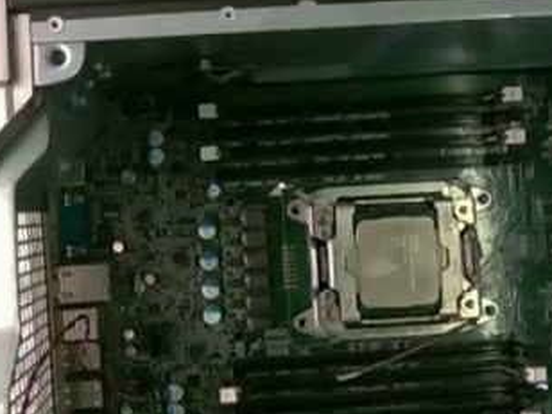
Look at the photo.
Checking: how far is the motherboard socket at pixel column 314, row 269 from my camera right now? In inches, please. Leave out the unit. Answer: 14.2
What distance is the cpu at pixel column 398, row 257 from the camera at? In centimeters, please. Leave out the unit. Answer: 36.1
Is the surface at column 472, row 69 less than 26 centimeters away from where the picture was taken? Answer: nope
